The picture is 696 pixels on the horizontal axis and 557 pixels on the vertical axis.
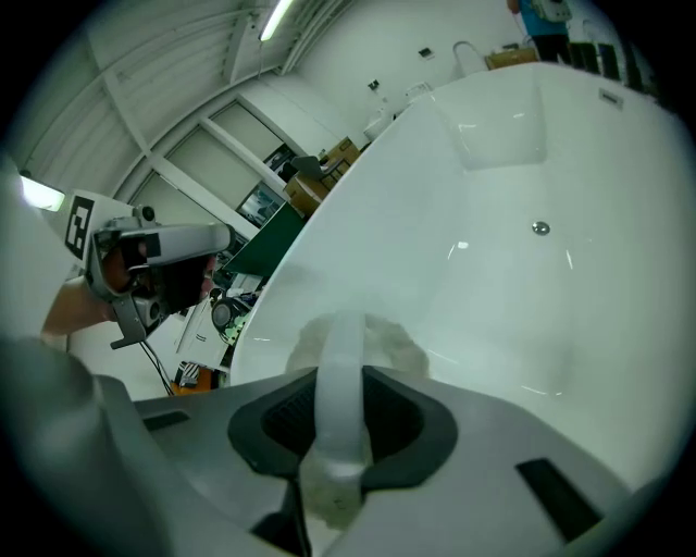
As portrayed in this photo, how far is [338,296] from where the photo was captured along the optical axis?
0.372m

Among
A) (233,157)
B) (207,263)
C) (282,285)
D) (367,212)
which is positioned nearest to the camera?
(207,263)

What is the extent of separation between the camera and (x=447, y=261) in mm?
561

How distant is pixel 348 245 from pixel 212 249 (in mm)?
287

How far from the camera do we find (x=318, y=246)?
33.1 centimetres

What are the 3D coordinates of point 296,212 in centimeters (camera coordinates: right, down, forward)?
(-71.5, -99.7, 209.3)

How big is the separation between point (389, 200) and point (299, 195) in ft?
6.801

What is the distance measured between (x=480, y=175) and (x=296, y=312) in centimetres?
104.7

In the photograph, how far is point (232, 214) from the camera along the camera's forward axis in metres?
1.939

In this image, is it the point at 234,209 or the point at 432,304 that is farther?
the point at 234,209

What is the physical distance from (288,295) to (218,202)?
8.281 ft

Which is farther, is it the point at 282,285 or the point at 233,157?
the point at 233,157

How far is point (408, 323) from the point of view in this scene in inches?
19.77

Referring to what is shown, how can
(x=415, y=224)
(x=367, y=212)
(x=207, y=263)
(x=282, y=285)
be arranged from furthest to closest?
(x=415, y=224) > (x=367, y=212) > (x=282, y=285) > (x=207, y=263)

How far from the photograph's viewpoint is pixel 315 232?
324 mm

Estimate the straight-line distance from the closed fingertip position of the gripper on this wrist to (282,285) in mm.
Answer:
235

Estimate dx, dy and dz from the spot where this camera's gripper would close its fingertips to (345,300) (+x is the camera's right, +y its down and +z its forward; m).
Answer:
(-0.001, -0.017, 0.277)

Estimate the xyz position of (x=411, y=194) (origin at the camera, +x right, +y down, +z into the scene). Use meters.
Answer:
(0.204, -0.295, 0.474)

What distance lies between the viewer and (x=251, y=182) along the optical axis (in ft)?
6.914

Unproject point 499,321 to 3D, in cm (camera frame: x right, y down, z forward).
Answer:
(42.1, 10.0, 35.8)

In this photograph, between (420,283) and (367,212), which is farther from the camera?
(420,283)

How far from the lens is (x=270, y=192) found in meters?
2.391

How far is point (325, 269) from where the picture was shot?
0.347 m

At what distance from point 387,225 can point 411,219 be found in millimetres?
116

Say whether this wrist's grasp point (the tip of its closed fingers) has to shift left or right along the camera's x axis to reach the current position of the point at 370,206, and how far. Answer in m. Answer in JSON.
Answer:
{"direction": "right", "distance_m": 0.062}

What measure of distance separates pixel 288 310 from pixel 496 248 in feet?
2.201

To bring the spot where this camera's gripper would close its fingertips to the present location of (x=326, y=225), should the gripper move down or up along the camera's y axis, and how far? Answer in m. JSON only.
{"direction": "up", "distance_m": 0.179}
